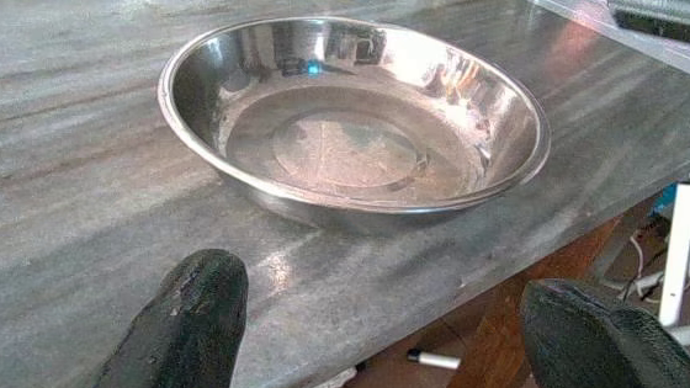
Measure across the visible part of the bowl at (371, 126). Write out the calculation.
Physical size ≈ 16.0 cm
Endpoints: (157, 94), (549, 154)
Apparent size = √((549 − 157)² + (154 − 94)²) = 397 px
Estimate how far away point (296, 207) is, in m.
0.180
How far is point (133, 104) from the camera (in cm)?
24.2
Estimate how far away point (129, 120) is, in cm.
23.3
